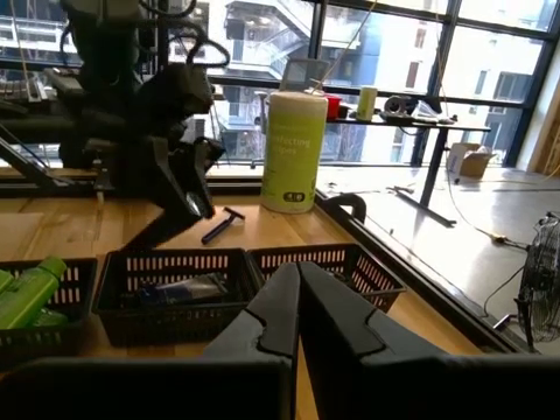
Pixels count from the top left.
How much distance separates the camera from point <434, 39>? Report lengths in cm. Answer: 389.8 centimetres.
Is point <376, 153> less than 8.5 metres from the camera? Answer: Yes.
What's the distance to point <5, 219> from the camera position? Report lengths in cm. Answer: 55.6 centimetres.
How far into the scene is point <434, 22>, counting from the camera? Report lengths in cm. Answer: 383.2 centimetres.
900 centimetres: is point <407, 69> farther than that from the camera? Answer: No.
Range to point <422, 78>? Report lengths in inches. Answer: 158.5 inches.
